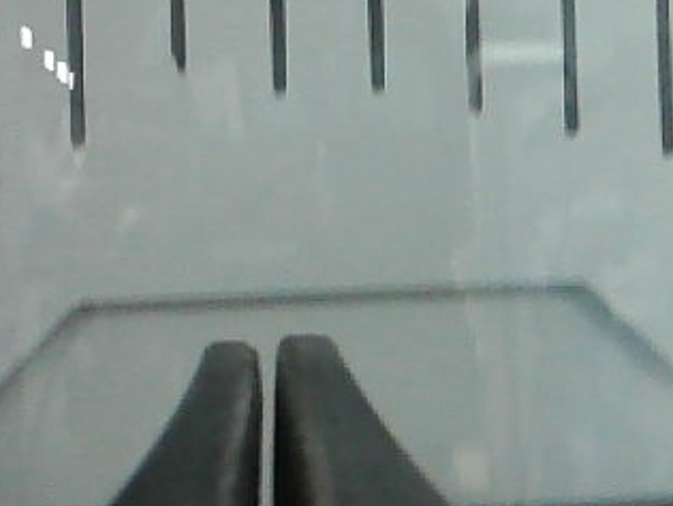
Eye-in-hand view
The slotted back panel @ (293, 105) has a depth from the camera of 40.3 inches.
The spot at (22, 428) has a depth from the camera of 40.6 inches.
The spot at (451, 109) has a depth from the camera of 41.3 inches.
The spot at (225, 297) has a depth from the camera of 40.6 inches.
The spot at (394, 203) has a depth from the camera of 41.2 inches.
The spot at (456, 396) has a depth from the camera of 43.1 inches.
